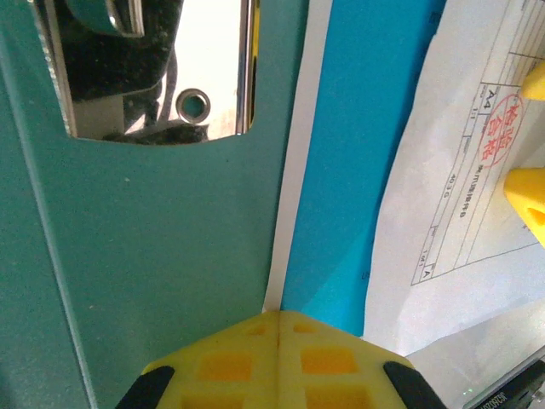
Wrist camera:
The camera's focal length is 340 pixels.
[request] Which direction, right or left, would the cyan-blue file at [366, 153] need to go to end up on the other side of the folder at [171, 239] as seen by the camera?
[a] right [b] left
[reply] [b] left
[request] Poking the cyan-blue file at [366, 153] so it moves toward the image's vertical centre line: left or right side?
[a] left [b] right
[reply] [b] right
